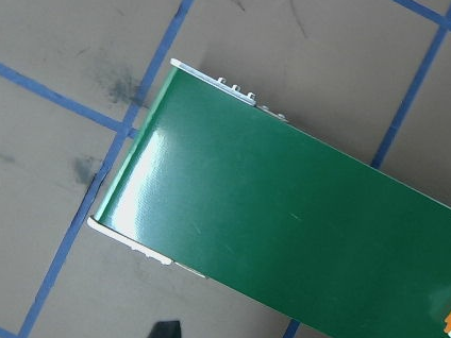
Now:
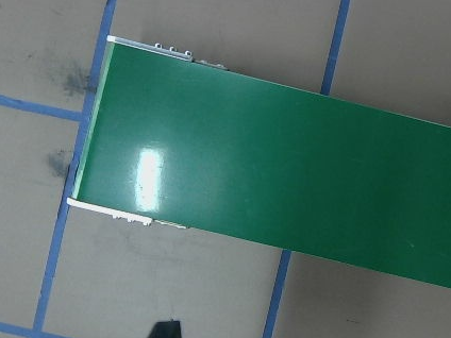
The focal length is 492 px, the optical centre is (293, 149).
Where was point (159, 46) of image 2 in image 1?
[222, 81]
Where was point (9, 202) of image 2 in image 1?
[23, 198]
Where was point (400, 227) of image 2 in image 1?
[429, 331]
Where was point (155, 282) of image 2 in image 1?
[156, 316]
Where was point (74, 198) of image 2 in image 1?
[96, 220]
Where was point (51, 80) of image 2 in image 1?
[98, 81]
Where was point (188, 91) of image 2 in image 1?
[243, 137]
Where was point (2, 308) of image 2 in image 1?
out of view
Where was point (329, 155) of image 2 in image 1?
[374, 238]
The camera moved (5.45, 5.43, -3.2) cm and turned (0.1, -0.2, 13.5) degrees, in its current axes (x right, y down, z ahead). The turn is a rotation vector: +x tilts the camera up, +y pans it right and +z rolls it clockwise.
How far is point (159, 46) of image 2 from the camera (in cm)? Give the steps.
Same point in image 1: (222, 81)
Lens distortion: small
Corrected for the turn = (222, 81) rotated by (-0.1, 0.2, -13.5) degrees = (210, 100)
Disparity in y = 100 - 46 = 54 px
Pixels from centre = 100 - 149 = -49 px
Depth = (focal length · move down - pixels from centre · move ahead) / disparity = (492 · 5.43 - (-49) · (-3.2)) / 54 = (2671.56 - 156.8) / 54 = 2514.76 / 54 = 46.6 cm
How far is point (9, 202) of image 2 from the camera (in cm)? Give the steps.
Same point in image 1: (23, 198)
Lens distortion: small
Corrected for the turn = (23, 198) rotated by (-0.1, 0.2, -13.5) degrees = (44, 260)
Disparity in y = 260 - 202 = 58 px
Pixels from centre = 260 - 149 = 111 px
Depth = (focal length · move down - pixels from centre · move ahead) / disparity = (492 · 5.43 - 111 · (-3.2)) / 58 = (2671.56 - (-355.2)) / 58 = 3026.76 / 58 = 52.2 cm
